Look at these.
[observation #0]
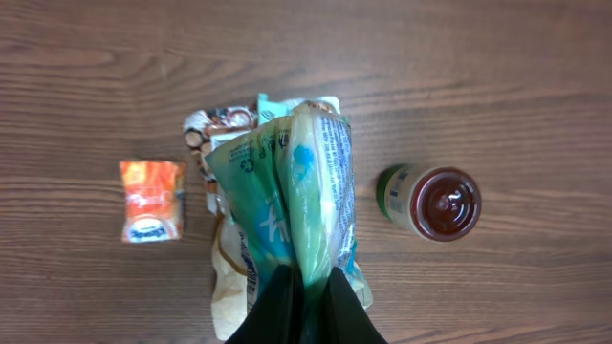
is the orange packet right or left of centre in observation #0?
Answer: Left
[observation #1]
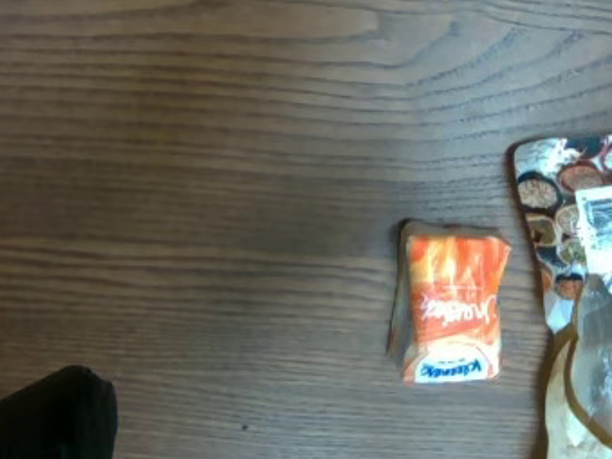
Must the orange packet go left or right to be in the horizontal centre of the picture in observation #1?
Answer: Left
